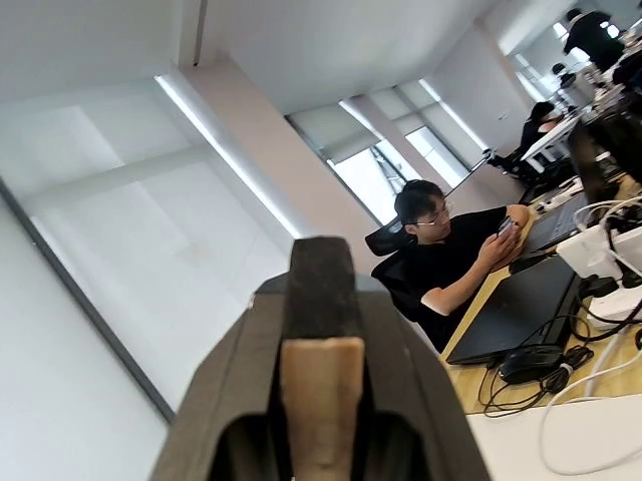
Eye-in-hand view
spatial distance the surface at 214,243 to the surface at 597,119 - 5.6 feet.
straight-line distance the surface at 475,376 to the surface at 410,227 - 2.6 feet.
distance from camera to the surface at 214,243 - 5.9 feet.
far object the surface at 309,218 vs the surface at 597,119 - The surface at 309,218.
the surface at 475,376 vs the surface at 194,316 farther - The surface at 194,316.
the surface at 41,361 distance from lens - 4.0 feet.
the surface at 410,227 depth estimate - 4.4 feet.
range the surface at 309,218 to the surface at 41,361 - 4.4 feet.
